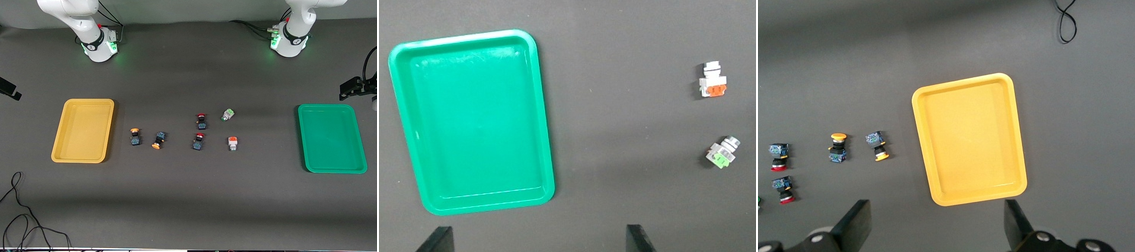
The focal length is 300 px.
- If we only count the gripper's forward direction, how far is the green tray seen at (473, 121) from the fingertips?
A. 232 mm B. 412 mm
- B
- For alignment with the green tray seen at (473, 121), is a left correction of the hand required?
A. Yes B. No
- A
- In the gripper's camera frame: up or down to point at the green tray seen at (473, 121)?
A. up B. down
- A
